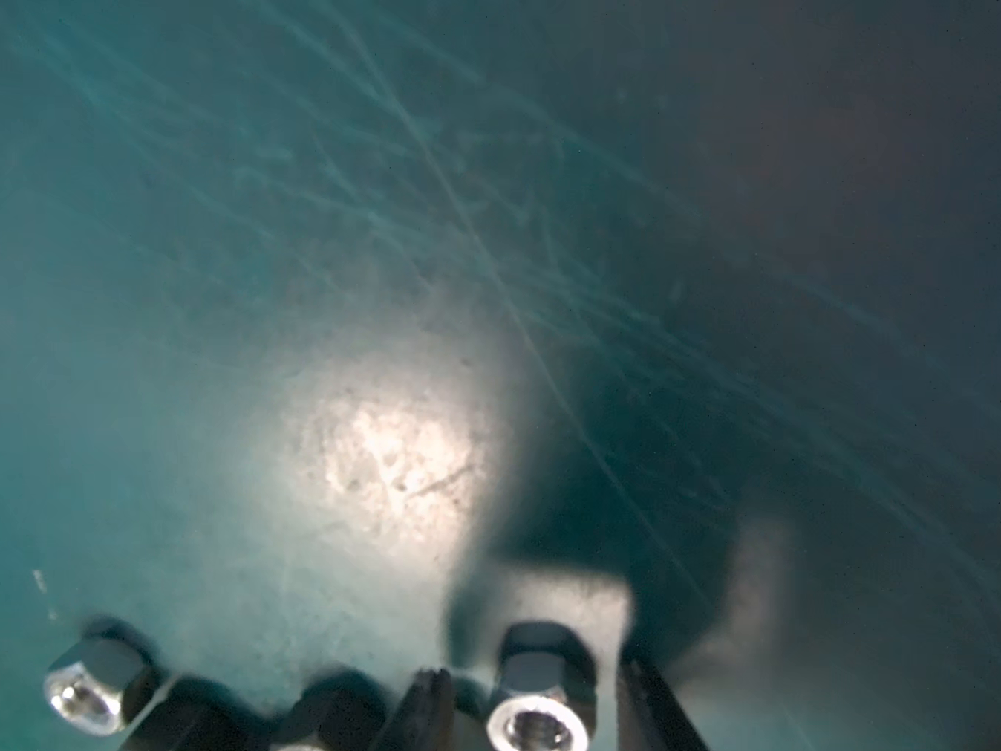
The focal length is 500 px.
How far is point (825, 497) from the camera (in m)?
0.075
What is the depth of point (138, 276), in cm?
8.0
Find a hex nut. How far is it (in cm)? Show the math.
Location: (99, 685)
Opposite edges: (63, 654), (136, 713)
Size in pixels = sqrt((136 - 63)^2 + (713 - 654)^2) = 94 px
True size ≈ 2.0 cm
Distance from the camera = focal length * true size / size in pixels = 500 * 2.0 / 94 = 10.6 cm
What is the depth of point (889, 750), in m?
0.090
